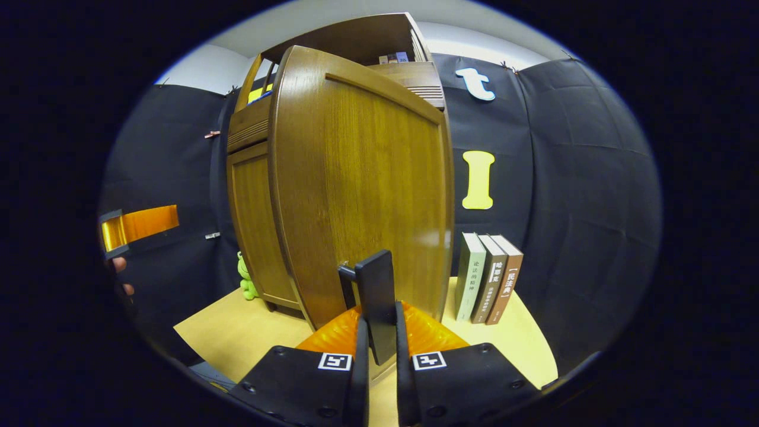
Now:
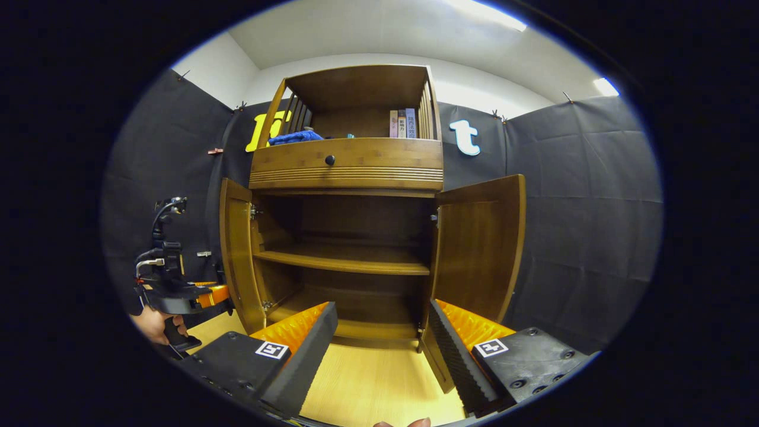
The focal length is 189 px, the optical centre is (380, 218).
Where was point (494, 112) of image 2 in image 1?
[503, 64]
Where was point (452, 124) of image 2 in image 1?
[458, 71]
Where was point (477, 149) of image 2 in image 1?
[491, 95]
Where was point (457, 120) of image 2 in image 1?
[463, 68]
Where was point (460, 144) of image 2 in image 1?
[471, 89]
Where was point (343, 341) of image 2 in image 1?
hidden
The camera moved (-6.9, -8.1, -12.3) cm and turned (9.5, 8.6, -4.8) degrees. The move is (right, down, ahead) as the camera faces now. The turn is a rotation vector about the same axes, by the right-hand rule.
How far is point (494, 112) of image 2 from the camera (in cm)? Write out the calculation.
Same point in image 1: (503, 64)
Lens distortion: too large to triangulate
Estimated depth: about 99.7 cm
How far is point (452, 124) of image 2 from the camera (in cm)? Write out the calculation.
Same point in image 1: (458, 71)
Lens distortion: too large to triangulate
Estimated depth: about 98.7 cm
